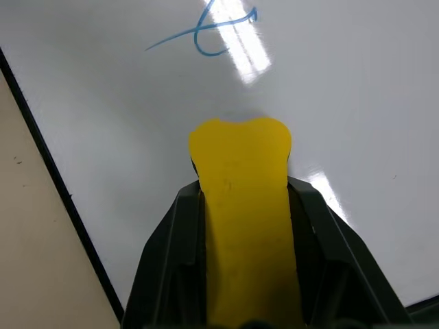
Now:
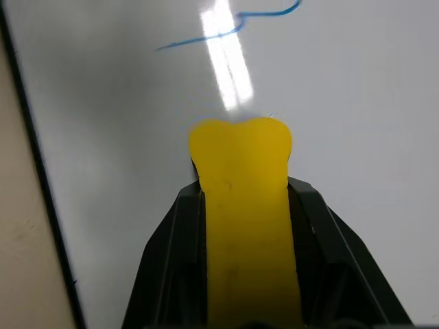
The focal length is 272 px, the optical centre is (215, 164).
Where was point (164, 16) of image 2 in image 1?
out of view
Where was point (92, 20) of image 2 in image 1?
out of view
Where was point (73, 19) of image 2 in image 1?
out of view
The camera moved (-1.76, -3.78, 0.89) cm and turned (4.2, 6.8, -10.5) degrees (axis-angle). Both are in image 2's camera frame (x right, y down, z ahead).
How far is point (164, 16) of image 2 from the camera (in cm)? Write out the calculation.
Same point in image 1: out of view, so can't triangulate
Depth by eye ≈ 11.9 cm
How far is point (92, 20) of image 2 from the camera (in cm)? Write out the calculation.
Same point in image 1: out of view, so can't triangulate
Depth by eye ≈ 11.6 cm
